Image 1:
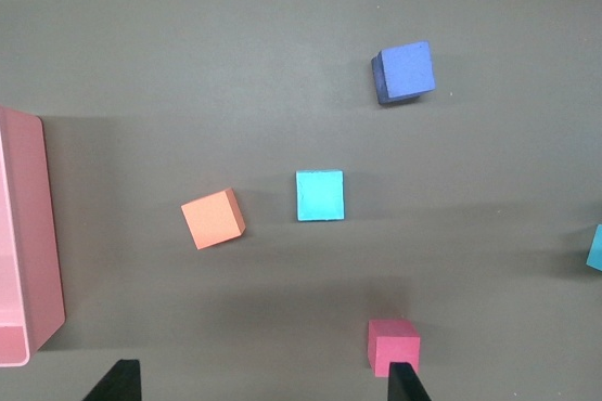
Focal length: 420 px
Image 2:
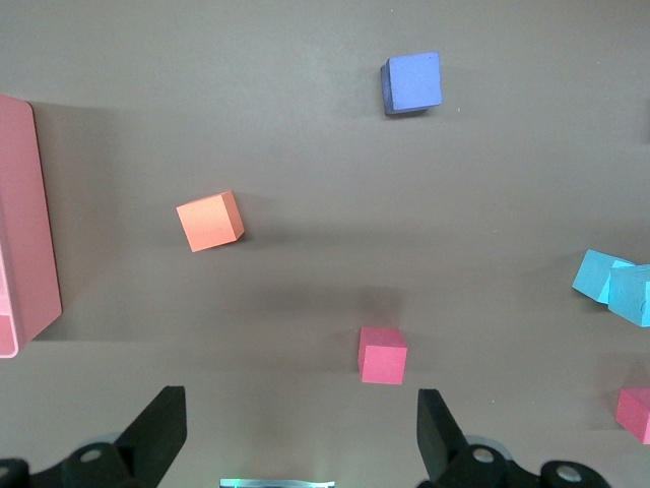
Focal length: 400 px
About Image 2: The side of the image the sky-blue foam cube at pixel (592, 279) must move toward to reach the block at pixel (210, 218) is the left.
